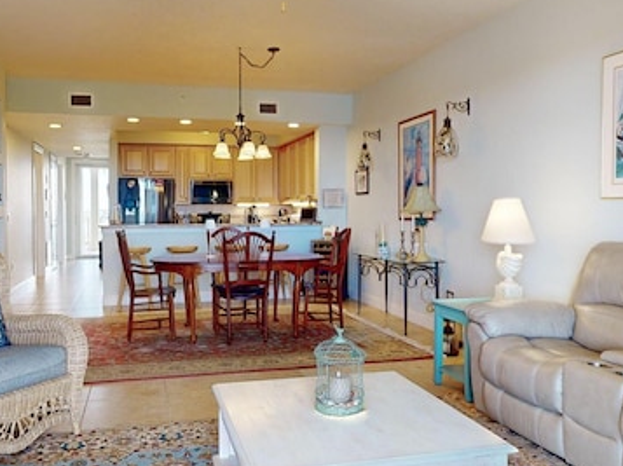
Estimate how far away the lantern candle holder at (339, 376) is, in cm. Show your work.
Opposite edges: (339, 326), (339, 416)
Actual span: about 33.0 cm
Span in the image = 416 - 326 = 90 px
Focal length: about 560 px
Distance = focal length * actual span / span in the image = 560 * 33.0 / 90 = 205.3 cm
